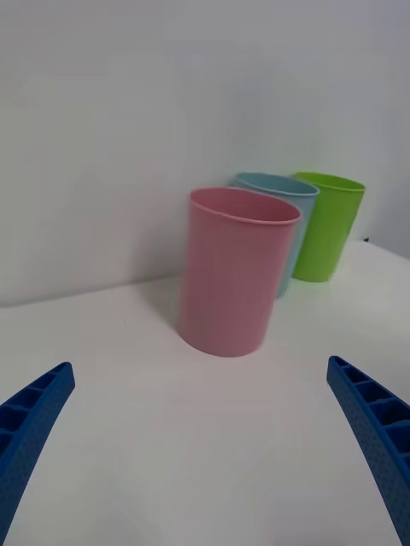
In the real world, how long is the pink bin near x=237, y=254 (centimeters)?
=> It's about 26.7 cm long.
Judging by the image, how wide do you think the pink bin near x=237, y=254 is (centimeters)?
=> Around 13.9 cm, I'd say.
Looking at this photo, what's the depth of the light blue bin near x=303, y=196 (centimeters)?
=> The light blue bin near x=303, y=196 sits about 58.4 cm away.
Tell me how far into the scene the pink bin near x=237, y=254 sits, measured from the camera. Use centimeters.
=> Around 43.0 cm.
